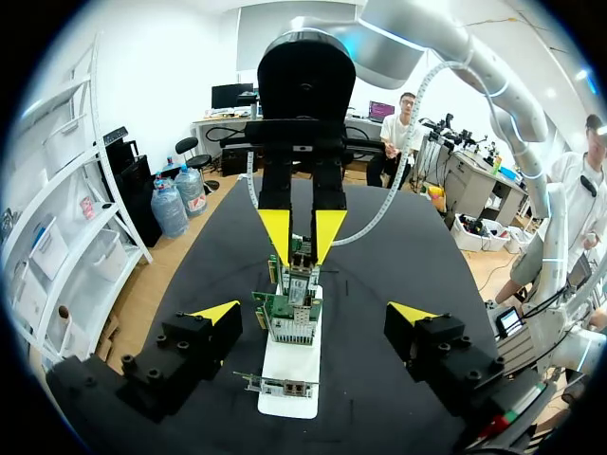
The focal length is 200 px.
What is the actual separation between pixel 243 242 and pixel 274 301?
27.7 centimetres

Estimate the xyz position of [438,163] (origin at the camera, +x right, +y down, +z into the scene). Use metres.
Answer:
(1.456, -0.792, 1.882)

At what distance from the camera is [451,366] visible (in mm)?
42

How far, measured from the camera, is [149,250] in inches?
50.20

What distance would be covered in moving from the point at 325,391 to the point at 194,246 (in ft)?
1.273

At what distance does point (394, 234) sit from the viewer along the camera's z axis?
1.557ft

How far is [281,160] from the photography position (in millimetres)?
155

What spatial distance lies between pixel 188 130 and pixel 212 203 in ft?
3.776

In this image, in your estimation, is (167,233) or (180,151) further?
(180,151)

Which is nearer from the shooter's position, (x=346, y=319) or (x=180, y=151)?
(x=346, y=319)

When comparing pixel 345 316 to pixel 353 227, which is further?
pixel 353 227

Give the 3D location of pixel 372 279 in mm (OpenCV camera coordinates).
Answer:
(116, 92, 370)

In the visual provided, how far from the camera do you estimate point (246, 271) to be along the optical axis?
0.364 meters

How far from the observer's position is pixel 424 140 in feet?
6.980

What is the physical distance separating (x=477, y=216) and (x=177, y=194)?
283.6 centimetres

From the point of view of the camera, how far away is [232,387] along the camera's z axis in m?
0.201

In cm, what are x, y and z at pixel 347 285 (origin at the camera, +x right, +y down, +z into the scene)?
(6.4, 10.0, 35.7)

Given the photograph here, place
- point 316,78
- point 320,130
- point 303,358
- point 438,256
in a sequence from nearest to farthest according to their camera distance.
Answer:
1. point 316,78
2. point 320,130
3. point 303,358
4. point 438,256

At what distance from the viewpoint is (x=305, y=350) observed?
25.5 centimetres

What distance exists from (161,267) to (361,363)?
1.538 metres

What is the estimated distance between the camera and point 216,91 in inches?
80.47

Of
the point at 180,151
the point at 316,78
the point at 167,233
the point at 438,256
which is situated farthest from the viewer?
the point at 180,151

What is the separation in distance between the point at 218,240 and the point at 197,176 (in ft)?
4.782
